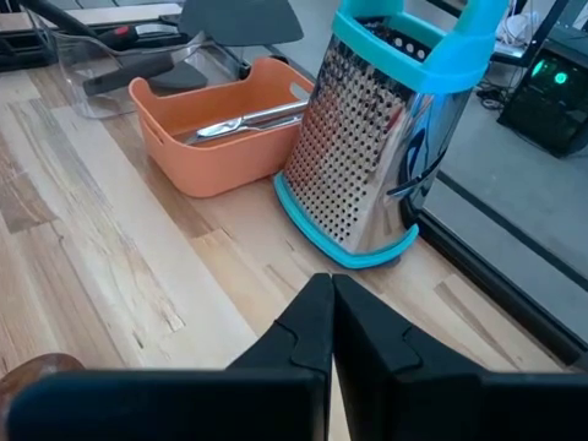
> What is the distance between the camera and pixel [163, 330]?
Depth: 32.4 centimetres.
> How far away does pixel [167, 350] sit from the point where this was shot?
The camera is 31.3 centimetres from pixel [167, 350].
> Which would the camera see as farther away: pixel [425, 47] or pixel [163, 200]?
It would be pixel [163, 200].
> How far apart, point to point, are pixel [154, 308] and pixel [425, 47]?
Around 31.5 centimetres, point to point.
> Say the depth of pixel [478, 130].
Maybe 251.2 centimetres.
> How far does the camera sit from pixel [154, 308]?
About 33.6 centimetres.
> How much distance lies between pixel [163, 330] and pixel [167, 350], point to point?
I get 1.8 centimetres.
